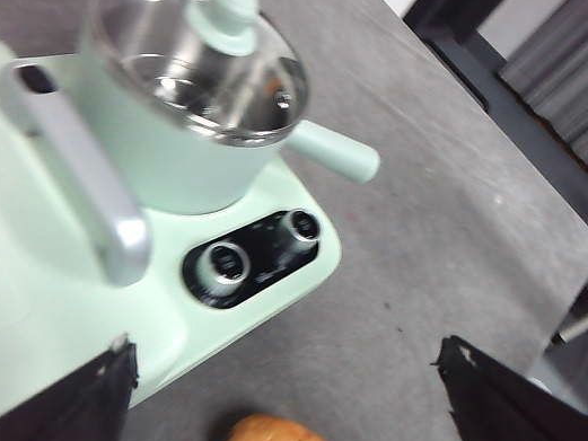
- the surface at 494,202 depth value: 74.2 centimeters
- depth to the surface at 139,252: 26.9 centimeters
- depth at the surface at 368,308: 49.7 centimeters
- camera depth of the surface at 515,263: 67.7 centimeters
